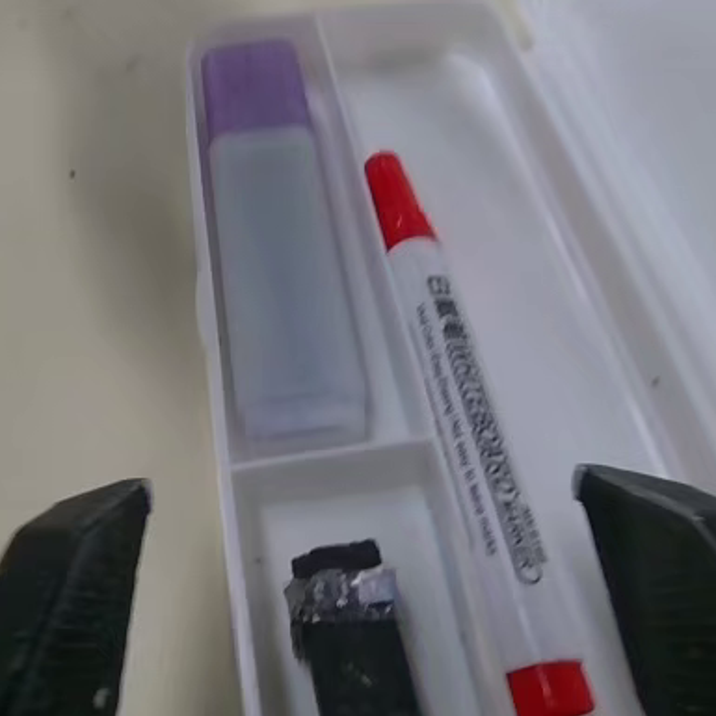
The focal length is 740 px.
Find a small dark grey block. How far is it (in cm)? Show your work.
Position in the image: (358, 683)
Endpoints: (312, 688), (410, 667)
Size in pixels = √((410 - 312)² + (688 - 667)²) = 100 px
Physical size ≈ 1.7 cm
Distance = focal length × physical size / size in pixels = 740 × 1.7 / 100 = 12.6 cm
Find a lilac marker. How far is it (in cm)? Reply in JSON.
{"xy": [279, 292], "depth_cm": 15.4}
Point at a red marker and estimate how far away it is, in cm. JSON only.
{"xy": [473, 439], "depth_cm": 14.0}
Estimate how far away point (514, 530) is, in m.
0.13
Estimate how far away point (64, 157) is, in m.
0.22
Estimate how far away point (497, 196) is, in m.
0.19
